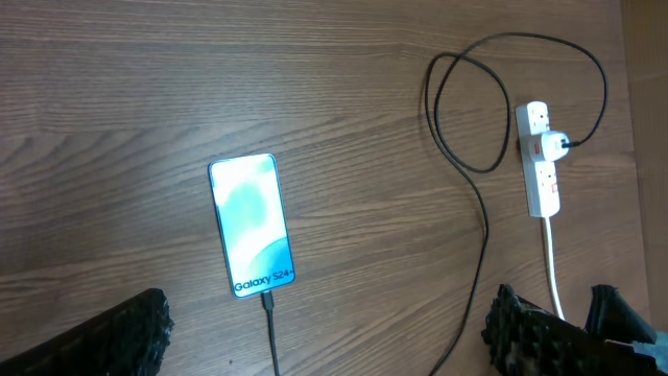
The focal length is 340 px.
**In a camera coordinate system whose z axis points into the scene, would the white adapter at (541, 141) sit at a lower z than the phone?**
no

**The arm nudges the white adapter directly toward the phone. In which image direction does the white adapter move, right or left?**
left

**If this photo were mirrored left-to-right, would the phone then appear to the left of the white adapter?**
no

**Would it be incorrect to say the phone sits farther from the lens than the white adapter?**
yes

